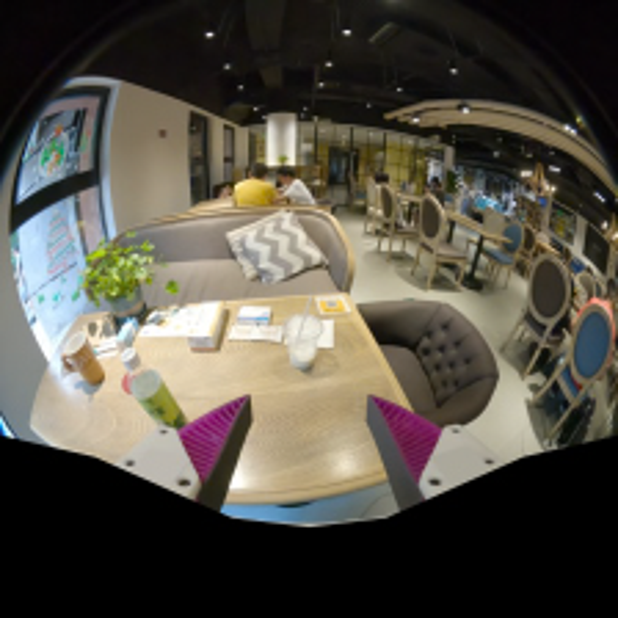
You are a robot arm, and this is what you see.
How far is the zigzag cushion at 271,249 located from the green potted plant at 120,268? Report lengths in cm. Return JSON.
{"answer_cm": 90.1}

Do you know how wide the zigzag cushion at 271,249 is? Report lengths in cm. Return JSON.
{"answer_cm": 45.6}

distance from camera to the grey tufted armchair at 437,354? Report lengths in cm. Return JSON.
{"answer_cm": 85.0}

